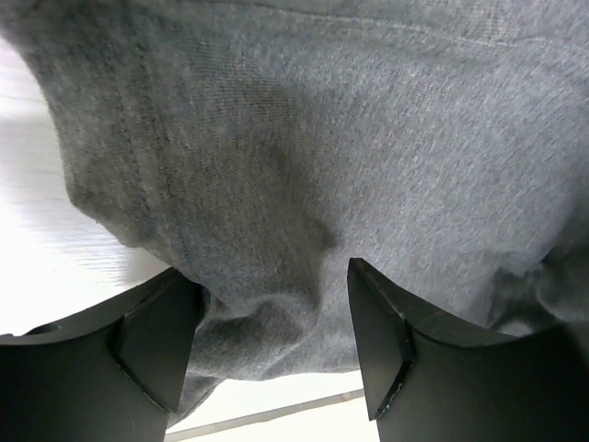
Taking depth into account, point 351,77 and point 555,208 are 14.7 cm apart.
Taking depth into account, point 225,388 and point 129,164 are 23.1 cm apart.
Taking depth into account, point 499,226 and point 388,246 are 6.2 cm apart.
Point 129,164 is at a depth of 9.4 cm.
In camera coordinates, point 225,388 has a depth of 27.6 cm.
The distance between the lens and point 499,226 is 18.2 cm.
